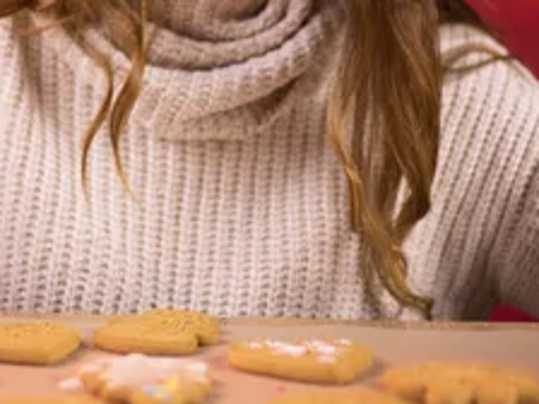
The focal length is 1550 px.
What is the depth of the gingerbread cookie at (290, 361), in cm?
103.0
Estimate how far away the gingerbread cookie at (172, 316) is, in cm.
112.4
